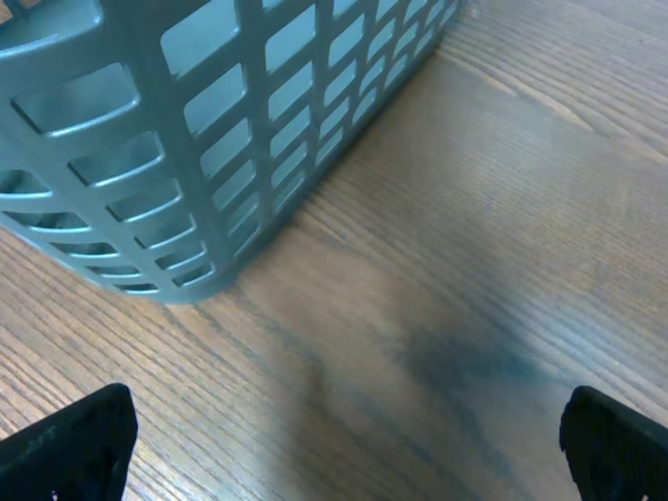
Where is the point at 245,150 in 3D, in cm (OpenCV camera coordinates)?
(-3.1, -3.5, 16.0)

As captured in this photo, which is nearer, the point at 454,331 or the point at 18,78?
the point at 18,78

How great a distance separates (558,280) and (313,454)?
0.552 feet

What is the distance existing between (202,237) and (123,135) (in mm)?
69

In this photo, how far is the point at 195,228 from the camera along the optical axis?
0.546 ft

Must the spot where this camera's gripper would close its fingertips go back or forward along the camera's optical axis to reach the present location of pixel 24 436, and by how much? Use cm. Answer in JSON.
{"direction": "back", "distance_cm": 2.2}

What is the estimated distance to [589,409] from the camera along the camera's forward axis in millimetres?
84

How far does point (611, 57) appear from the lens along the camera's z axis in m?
0.357

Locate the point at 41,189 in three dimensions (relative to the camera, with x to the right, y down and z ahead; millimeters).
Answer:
(-84, -17, 131)

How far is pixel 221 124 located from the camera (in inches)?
5.40

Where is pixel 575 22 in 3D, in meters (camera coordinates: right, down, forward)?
(0.206, -0.194, 0.377)

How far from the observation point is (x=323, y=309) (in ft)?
0.817

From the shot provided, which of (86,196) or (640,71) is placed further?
(640,71)

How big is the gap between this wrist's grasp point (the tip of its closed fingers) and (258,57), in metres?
0.102

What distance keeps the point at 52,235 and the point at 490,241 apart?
22.4 cm

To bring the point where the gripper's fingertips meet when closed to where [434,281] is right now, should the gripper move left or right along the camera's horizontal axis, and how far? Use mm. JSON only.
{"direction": "right", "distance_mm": 56}

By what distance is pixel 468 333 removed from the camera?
0.802 ft

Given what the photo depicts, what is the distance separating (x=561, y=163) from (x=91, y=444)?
31.0 centimetres

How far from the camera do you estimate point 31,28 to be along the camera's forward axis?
28.3 centimetres

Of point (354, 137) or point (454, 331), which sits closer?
point (454, 331)

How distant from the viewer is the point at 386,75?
25.8 centimetres

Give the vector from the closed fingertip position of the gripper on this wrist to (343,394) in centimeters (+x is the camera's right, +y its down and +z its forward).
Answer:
(0.3, 3.9, 13.3)

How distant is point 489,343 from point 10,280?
0.265 metres

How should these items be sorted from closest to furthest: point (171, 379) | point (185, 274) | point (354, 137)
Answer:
point (185, 274), point (171, 379), point (354, 137)

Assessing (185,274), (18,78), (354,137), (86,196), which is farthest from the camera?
(354,137)

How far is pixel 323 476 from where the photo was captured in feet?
0.690

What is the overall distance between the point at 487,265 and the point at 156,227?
18.6cm
